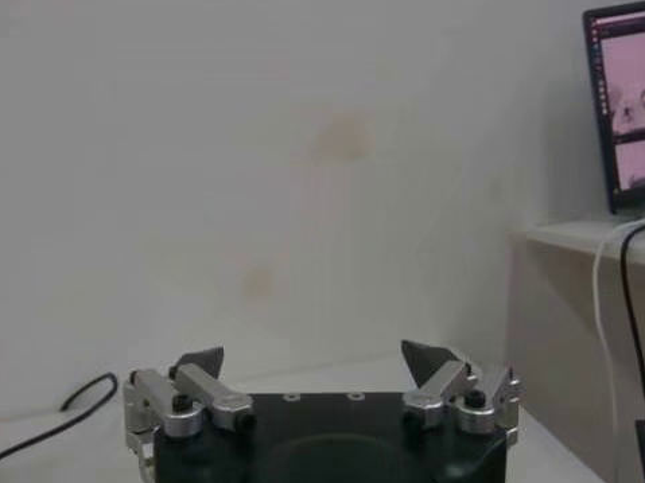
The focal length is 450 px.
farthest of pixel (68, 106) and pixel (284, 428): Pixel (68, 106)
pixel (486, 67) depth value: 62.3 cm
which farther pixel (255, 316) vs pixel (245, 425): Pixel (255, 316)
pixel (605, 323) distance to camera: 66.1 cm
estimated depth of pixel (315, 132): 60.6 cm
